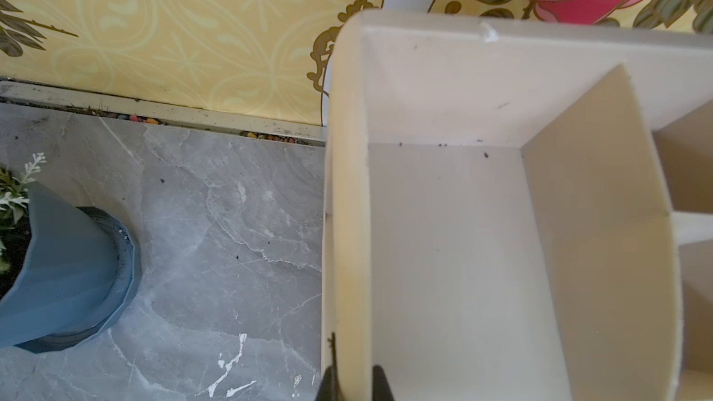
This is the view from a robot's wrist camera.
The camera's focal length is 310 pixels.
[INFO] end effector tip to the potted plant at column 25, row 265 distance: 0.238 m.
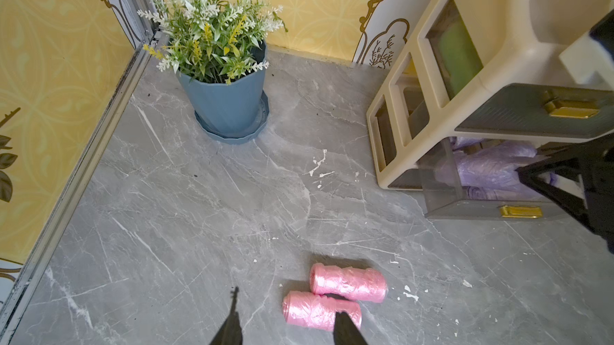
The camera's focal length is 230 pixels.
[INFO] end effector tip to the pink roll at column 309, row 310 distance: 0.221 m.
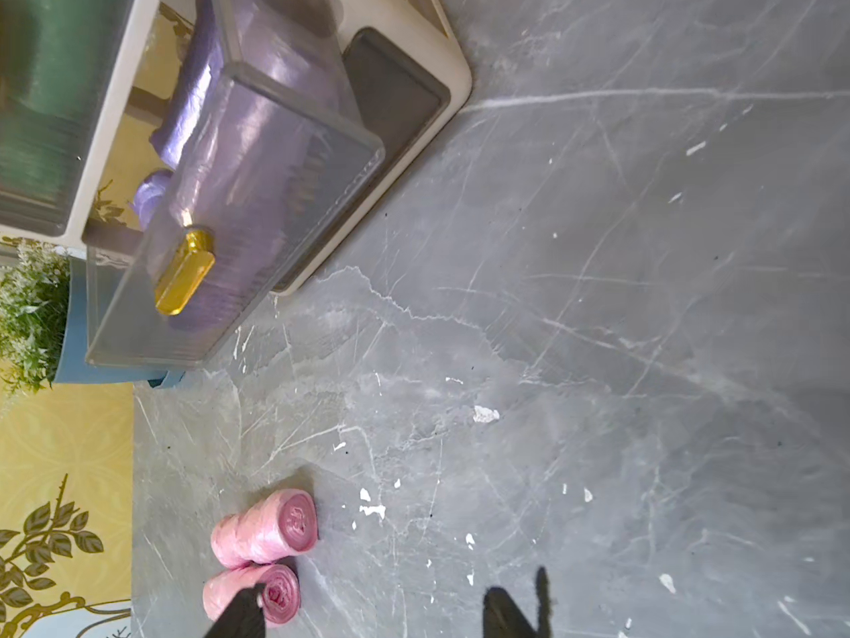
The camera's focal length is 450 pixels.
[INFO] end effector tip to the pink roll at column 264, row 534 distance: 0.228 m.
